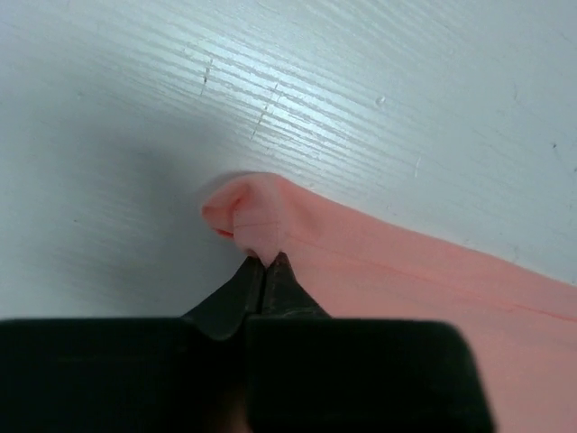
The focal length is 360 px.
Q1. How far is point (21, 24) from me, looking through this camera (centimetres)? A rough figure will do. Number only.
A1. 12

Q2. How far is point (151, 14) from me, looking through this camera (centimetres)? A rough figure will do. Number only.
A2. 12

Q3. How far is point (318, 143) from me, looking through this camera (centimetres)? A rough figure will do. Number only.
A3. 14

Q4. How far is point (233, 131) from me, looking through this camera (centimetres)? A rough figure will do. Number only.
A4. 14

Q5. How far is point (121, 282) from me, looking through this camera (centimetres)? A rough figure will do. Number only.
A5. 14

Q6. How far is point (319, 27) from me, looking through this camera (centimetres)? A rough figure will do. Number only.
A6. 13

